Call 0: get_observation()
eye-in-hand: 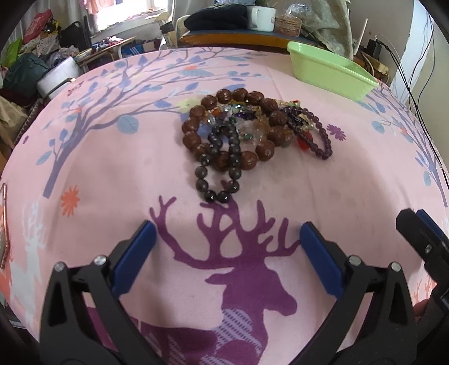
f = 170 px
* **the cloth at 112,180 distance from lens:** 5 inches.
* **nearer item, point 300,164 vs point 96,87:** Point 300,164.
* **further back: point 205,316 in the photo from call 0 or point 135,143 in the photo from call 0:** Point 135,143 in the photo from call 0.
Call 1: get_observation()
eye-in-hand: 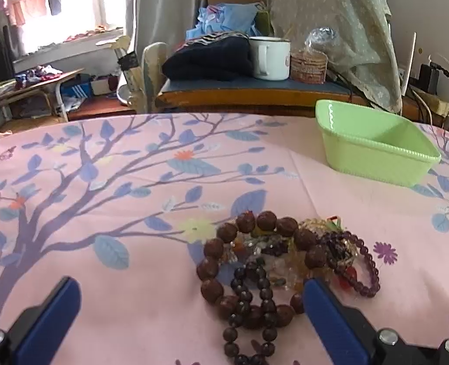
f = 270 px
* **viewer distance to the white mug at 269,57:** 19 inches.
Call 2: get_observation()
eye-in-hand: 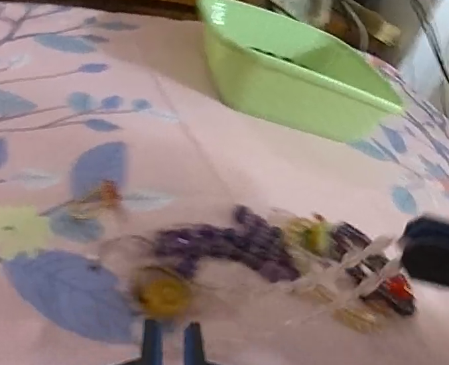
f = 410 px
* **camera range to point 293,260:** 8 inches.
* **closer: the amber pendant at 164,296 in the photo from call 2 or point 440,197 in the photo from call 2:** The amber pendant at 164,296 in the photo from call 2.
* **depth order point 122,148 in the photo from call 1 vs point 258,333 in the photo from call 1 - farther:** Point 122,148 in the photo from call 1.
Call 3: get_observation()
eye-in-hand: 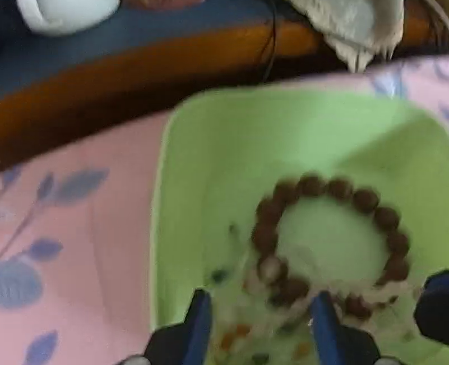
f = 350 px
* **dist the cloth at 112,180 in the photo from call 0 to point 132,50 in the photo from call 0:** 77 inches.
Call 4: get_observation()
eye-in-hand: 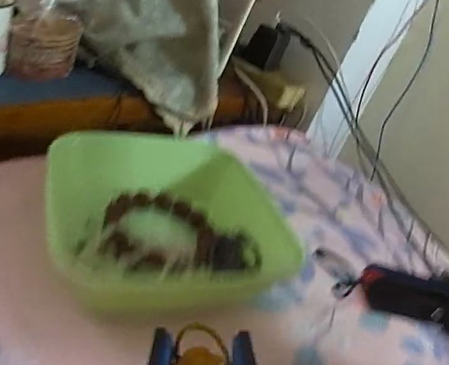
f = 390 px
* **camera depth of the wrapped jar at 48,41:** 14 inches.
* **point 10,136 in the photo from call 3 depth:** 9 inches.
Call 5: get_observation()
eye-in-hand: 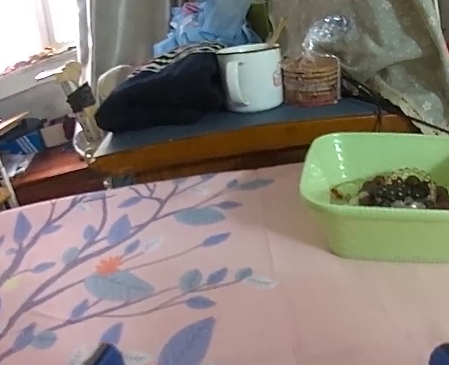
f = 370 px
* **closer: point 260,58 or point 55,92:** Point 260,58.
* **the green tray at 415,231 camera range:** 9 inches.
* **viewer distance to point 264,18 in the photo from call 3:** 10 inches.
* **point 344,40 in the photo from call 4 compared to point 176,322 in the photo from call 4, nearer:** Point 176,322 in the photo from call 4.
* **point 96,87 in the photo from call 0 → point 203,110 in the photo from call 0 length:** 12 inches.
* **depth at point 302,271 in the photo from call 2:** 8 inches.
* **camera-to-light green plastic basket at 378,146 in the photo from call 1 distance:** 10 inches.
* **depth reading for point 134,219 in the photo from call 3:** 8 inches.
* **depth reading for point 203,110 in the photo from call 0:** 6 inches.
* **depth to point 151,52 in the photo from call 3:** 10 inches.
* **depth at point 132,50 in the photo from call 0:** 49 inches.
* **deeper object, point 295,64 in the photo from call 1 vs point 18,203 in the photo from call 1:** Point 295,64 in the photo from call 1.
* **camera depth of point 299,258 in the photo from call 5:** 11 inches.
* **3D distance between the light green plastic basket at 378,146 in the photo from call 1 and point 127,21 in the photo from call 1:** 65 inches.
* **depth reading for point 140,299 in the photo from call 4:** 9 inches.
